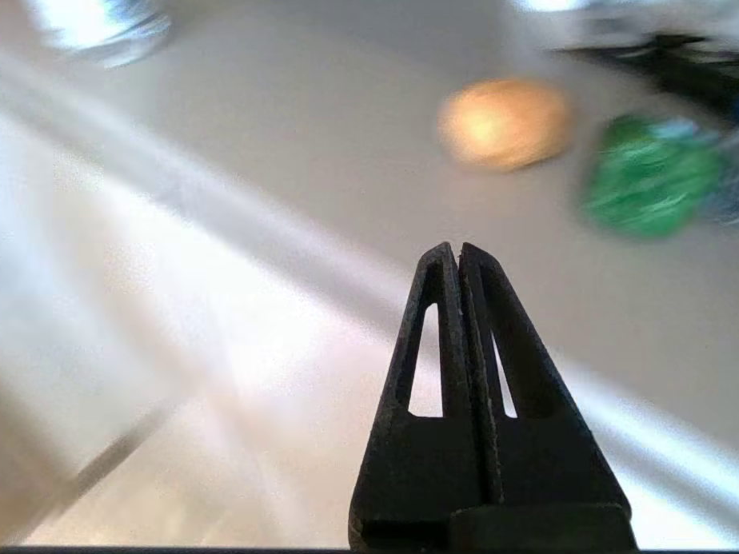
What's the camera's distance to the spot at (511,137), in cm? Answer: 34.2
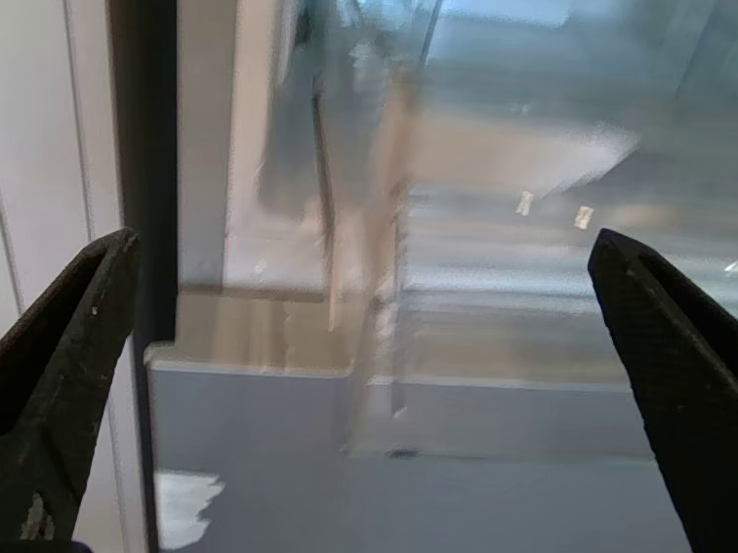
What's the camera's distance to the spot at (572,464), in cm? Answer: 47.0
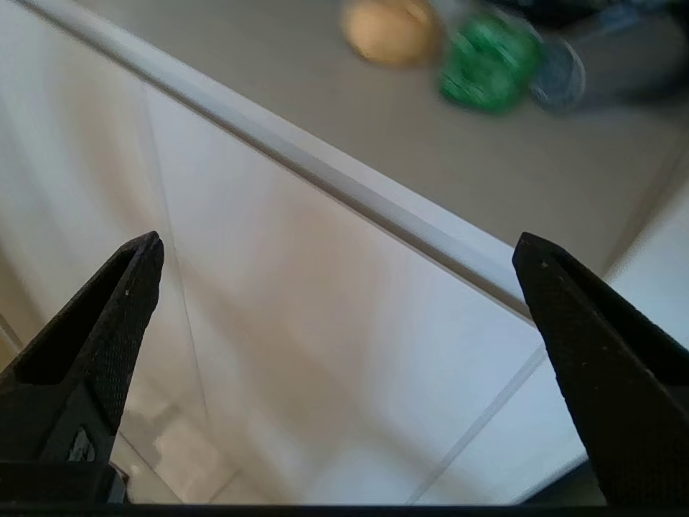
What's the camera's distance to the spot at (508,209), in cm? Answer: 31.7
